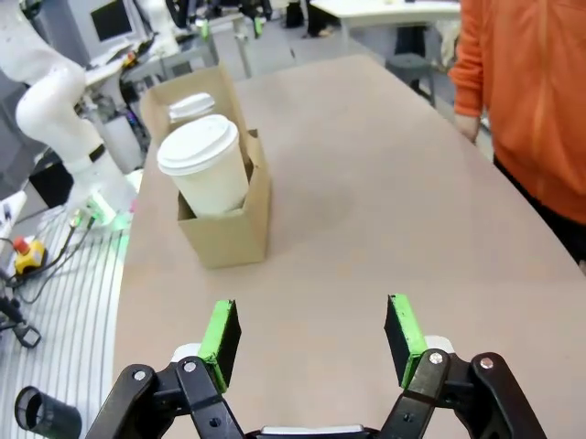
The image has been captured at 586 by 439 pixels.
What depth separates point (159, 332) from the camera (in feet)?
1.227

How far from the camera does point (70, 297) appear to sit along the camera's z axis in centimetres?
63.2

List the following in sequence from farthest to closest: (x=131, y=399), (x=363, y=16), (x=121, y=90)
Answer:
(x=121, y=90) → (x=363, y=16) → (x=131, y=399)

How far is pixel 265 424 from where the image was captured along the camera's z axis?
11.13 inches

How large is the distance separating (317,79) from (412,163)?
41.7 centimetres

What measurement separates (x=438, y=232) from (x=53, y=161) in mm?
2240

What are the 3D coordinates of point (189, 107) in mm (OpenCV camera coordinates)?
(-120, -139, 357)

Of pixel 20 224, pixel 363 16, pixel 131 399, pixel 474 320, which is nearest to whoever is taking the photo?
pixel 131 399

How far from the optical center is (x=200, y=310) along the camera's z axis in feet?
1.270

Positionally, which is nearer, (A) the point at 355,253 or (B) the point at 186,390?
(B) the point at 186,390

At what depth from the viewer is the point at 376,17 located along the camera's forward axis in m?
1.385

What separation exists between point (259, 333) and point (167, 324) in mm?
122

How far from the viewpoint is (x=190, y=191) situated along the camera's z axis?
13.56 inches

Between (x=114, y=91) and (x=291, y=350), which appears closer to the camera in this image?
(x=291, y=350)

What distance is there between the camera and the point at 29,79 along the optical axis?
0.505 meters

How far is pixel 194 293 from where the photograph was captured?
16.01 inches

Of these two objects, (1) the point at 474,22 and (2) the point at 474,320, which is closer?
(2) the point at 474,320

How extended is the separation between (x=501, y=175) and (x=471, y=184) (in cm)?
6.1

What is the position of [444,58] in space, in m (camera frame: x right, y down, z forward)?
(1.411, -1.578, 2.601)

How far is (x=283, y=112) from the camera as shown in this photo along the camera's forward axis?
683mm

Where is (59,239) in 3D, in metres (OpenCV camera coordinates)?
(-0.655, 0.034, 0.775)

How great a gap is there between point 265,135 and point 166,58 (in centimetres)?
164.3

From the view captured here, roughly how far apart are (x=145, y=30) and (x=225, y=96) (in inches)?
106.76
